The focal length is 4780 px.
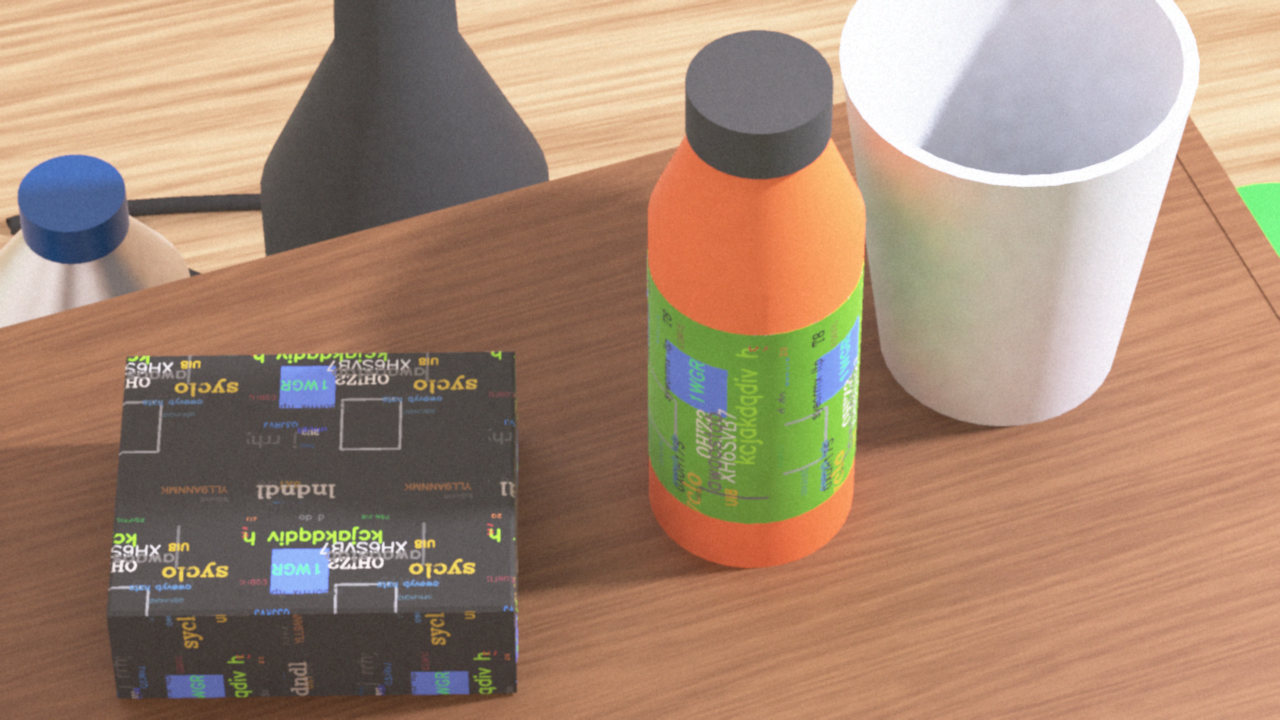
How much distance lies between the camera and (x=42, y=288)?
133.1 cm

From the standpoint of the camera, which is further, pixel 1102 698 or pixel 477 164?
pixel 477 164

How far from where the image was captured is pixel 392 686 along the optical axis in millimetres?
1018

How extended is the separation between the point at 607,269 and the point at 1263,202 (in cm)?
29.6

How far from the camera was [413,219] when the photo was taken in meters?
1.115

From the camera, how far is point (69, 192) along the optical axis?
1.325m

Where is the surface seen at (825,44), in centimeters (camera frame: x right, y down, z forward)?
(6.0, -10.3, 155.5)

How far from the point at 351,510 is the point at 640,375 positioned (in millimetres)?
94

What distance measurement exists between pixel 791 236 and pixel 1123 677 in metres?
0.128

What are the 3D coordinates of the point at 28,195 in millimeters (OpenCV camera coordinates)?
(-169, -46, 1324)

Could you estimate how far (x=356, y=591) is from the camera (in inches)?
39.46

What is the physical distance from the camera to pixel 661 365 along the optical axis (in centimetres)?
101.3

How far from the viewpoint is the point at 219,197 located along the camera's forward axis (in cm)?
150.2

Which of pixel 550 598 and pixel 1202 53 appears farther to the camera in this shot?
pixel 1202 53

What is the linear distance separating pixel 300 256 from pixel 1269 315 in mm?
224

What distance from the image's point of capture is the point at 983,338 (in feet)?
3.427
